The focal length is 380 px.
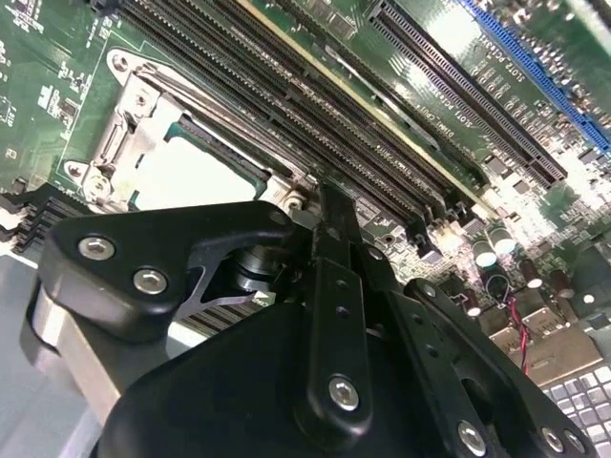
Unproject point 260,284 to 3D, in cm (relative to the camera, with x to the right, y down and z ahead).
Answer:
(-1.3, 1.7, 11.0)

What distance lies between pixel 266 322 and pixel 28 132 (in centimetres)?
14.4

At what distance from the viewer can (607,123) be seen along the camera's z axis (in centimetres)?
9.6

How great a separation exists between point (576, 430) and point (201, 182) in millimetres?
138

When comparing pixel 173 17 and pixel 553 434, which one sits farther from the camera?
pixel 173 17

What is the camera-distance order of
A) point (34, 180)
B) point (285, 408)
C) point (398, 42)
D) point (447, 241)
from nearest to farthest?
point (285, 408) < point (398, 42) < point (447, 241) < point (34, 180)

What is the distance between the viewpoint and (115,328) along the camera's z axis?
0.068m

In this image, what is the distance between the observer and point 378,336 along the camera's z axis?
3.63 inches

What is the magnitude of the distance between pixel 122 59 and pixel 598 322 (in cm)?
21.2

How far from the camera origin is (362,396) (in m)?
0.064

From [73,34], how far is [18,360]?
0.138m

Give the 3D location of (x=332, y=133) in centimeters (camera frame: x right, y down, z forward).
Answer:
(1.1, -3.5, 14.0)

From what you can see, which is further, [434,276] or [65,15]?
[434,276]

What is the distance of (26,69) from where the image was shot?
0.457ft

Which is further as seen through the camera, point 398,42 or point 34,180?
point 34,180

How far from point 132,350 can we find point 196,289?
0.027 meters

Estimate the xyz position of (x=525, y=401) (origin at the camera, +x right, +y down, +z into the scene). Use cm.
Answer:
(5.0, 3.9, 8.4)

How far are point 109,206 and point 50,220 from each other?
0.038 m

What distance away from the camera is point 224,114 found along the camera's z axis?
14.0 cm

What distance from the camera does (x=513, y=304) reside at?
15.9 centimetres

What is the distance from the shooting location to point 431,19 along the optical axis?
117 mm

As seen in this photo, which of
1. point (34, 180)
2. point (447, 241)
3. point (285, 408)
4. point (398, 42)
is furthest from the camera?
point (34, 180)

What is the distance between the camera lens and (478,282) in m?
0.179
